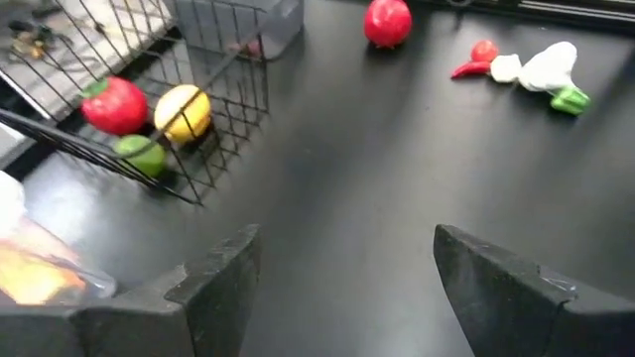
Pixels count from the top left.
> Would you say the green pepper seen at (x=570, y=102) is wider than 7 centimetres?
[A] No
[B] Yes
A
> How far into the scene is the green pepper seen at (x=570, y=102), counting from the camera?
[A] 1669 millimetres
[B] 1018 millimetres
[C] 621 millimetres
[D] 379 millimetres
D
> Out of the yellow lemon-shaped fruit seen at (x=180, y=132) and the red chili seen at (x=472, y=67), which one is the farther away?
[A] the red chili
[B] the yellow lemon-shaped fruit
A
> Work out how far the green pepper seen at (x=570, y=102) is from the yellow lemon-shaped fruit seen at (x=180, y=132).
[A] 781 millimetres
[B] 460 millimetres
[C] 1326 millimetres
B
